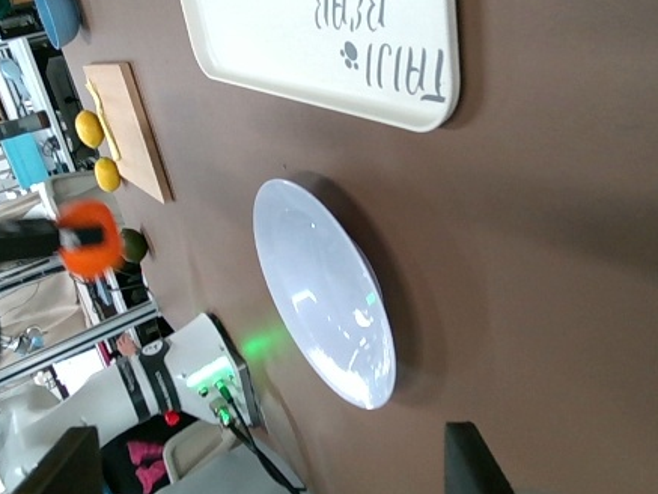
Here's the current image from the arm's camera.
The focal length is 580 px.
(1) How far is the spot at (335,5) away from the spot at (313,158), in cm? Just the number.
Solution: 15
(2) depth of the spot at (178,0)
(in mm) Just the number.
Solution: 622
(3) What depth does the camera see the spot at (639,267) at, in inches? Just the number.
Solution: 11
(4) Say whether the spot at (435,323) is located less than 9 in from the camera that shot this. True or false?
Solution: False.
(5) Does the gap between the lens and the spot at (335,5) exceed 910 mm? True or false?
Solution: False.
